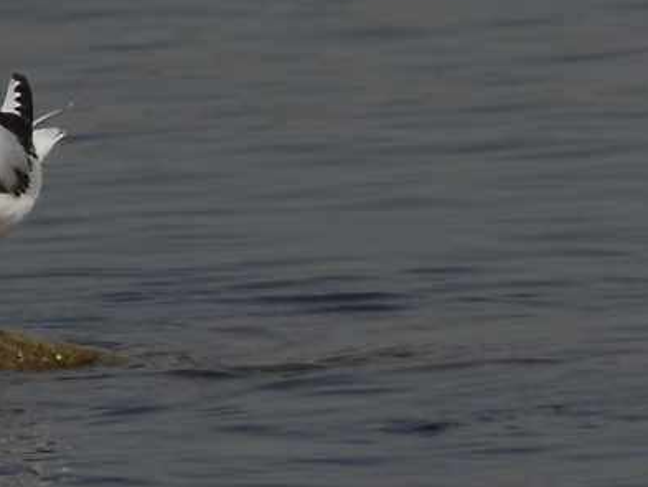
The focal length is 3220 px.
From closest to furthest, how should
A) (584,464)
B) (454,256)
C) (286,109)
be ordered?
1. (584,464)
2. (454,256)
3. (286,109)

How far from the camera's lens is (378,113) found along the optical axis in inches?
892

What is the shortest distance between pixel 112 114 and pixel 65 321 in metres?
5.73

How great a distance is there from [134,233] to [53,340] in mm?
2755

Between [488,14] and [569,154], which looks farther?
[488,14]

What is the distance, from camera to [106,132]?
2248 cm

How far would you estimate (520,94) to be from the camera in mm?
23057

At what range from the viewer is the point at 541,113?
22464 millimetres

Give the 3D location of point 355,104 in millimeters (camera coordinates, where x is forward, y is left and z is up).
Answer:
(22932, -223, 985)

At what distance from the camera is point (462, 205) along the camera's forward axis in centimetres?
1983

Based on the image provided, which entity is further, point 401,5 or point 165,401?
point 401,5

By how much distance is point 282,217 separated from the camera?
19.6 m

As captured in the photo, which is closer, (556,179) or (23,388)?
(23,388)

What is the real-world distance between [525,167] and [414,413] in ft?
20.9

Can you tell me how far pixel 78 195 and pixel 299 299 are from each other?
3380mm

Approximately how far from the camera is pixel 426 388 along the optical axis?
1527cm

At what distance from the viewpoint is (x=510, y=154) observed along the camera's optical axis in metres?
21.2

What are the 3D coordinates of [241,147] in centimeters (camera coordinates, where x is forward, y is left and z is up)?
(2170, 55, 64)

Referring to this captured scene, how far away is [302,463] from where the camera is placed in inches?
535

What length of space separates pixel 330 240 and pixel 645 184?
2.33 meters

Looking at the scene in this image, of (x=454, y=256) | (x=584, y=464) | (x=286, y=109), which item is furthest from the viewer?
(x=286, y=109)

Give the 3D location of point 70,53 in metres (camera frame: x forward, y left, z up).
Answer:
(25.01, 1.97, 1.47)

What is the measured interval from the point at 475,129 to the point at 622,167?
1568 mm
